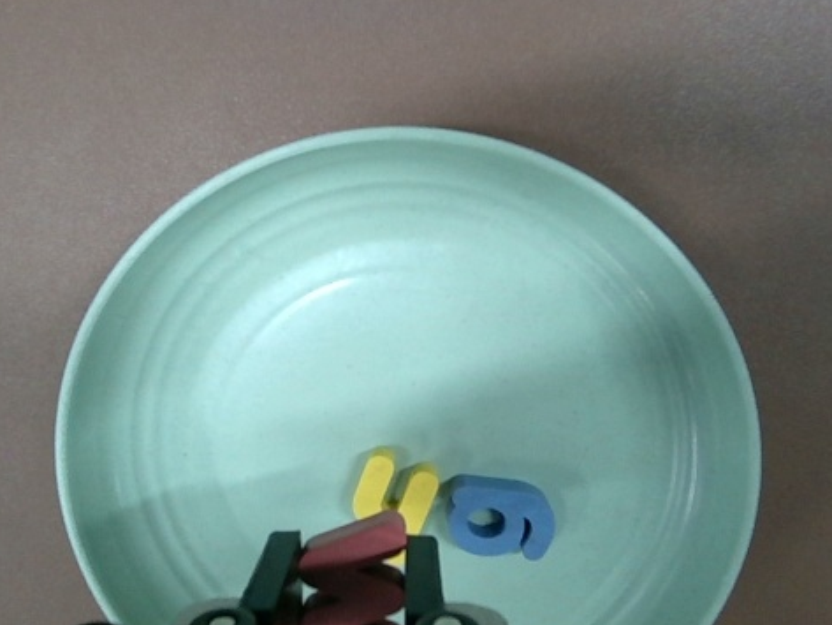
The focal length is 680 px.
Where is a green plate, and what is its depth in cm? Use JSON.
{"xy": [437, 294], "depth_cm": 20.2}
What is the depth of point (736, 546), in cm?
19.2
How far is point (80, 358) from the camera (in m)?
0.188
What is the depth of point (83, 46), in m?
0.195
